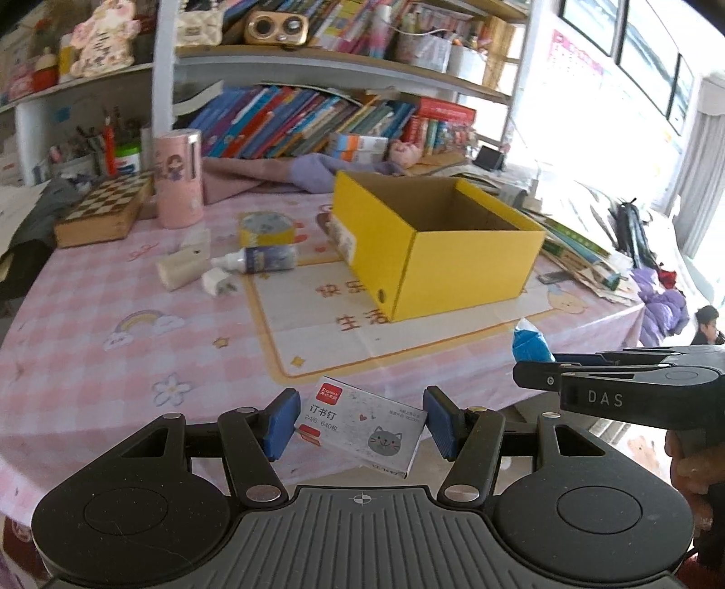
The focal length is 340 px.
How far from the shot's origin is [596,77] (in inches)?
44.30

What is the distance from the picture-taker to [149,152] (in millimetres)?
612

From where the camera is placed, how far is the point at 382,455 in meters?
0.124

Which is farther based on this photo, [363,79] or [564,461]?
[363,79]

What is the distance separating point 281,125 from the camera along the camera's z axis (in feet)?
2.386

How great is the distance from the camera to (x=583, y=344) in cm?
50.9

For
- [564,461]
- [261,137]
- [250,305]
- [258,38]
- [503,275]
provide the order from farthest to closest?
[261,137]
[258,38]
[503,275]
[250,305]
[564,461]

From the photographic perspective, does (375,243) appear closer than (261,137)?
Yes

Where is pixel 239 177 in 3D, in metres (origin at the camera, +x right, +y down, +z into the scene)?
(-0.263, -0.282, 0.637)

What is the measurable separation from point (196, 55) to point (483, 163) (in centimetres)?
80.8

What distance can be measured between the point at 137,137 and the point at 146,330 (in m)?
0.692

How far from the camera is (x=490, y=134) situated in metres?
0.951

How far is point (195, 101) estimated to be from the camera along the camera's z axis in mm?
568

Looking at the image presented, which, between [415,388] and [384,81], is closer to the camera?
[415,388]

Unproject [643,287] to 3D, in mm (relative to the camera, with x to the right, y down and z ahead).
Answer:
(1293, -115, 1166)

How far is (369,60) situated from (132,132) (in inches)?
25.30

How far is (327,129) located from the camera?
2.555 ft

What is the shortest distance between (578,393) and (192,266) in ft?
1.384

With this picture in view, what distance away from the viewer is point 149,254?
0.435m

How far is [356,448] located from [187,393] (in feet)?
0.706

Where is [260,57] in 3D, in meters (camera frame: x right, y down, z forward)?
(-0.236, -0.578, 0.582)

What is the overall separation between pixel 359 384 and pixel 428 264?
14.7 cm

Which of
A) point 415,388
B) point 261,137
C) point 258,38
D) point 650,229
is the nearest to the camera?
point 415,388
